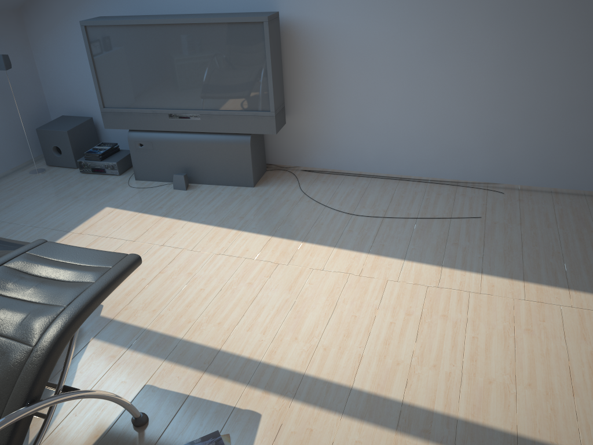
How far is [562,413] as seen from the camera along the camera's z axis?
2310mm

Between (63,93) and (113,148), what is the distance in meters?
0.94

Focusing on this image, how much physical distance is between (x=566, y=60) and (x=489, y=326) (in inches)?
87.1

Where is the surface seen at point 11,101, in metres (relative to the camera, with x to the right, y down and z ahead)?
(-2.89, -1.23, 5.22)

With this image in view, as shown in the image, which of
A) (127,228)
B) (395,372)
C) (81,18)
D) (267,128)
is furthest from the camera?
(81,18)

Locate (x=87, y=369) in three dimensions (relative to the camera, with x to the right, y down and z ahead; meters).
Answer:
(-1.11, 0.78, 2.71)

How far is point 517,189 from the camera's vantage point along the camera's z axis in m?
4.35

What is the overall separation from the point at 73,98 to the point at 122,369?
3.78m

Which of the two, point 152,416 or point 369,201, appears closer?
point 152,416

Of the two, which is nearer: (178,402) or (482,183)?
(178,402)

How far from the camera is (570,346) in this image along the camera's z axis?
105 inches

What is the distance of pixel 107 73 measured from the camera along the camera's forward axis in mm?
4564

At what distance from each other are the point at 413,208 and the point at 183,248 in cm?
183

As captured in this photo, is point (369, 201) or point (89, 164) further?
point (89, 164)

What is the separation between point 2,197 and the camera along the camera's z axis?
477 cm

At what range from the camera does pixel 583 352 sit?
104 inches

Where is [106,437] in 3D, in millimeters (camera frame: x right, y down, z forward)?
(-859, 971, 2325)

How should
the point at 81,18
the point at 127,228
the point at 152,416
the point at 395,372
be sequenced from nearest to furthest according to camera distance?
the point at 152,416
the point at 395,372
the point at 127,228
the point at 81,18

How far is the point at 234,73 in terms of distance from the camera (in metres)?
4.27

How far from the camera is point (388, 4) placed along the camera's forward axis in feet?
13.2

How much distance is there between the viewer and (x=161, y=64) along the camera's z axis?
439 centimetres

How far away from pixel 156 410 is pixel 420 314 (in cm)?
152

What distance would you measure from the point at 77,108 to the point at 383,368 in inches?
177
